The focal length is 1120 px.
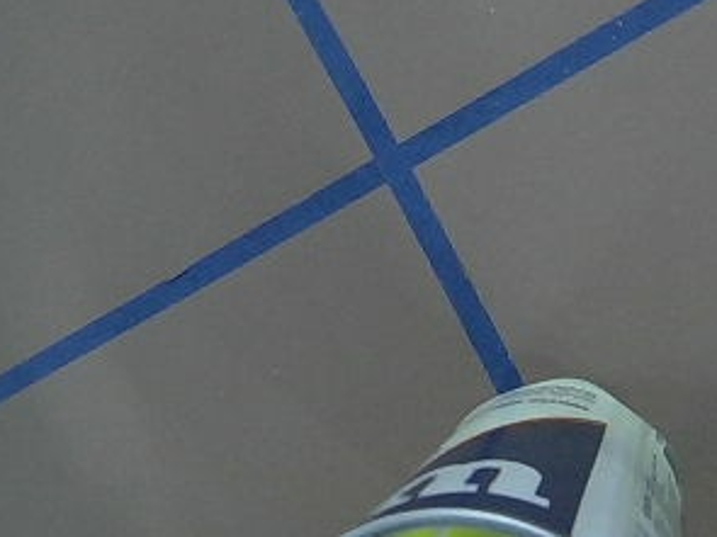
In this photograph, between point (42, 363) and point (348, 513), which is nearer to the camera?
point (348, 513)

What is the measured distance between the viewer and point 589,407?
1.122 ft

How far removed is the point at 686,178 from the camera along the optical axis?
0.382 m

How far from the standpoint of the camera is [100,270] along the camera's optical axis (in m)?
0.438

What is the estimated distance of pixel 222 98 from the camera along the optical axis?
0.422 metres

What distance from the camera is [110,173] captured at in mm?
435

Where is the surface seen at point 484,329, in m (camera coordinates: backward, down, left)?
(-0.400, 0.022, -0.044)

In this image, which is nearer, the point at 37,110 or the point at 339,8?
the point at 339,8

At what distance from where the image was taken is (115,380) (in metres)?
0.438

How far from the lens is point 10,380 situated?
17.73 inches

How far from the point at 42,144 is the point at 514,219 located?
189 millimetres

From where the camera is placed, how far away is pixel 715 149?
0.379m

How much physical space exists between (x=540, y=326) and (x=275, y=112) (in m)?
0.124

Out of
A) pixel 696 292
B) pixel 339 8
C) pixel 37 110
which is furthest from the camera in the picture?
pixel 37 110

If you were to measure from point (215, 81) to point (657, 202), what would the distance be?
6.51 inches

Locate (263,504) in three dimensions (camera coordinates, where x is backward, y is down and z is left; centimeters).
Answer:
(-42.3, 9.0, 3.6)

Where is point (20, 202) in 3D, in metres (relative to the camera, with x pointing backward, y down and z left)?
(-0.445, -0.027, 0.137)

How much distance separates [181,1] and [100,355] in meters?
0.142

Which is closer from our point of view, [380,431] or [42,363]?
[380,431]

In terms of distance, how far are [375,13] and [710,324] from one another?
0.517 ft

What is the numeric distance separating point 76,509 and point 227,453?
71 millimetres

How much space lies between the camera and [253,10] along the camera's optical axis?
1.372 feet

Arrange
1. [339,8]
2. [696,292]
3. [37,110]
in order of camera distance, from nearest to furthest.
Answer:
[696,292]
[339,8]
[37,110]
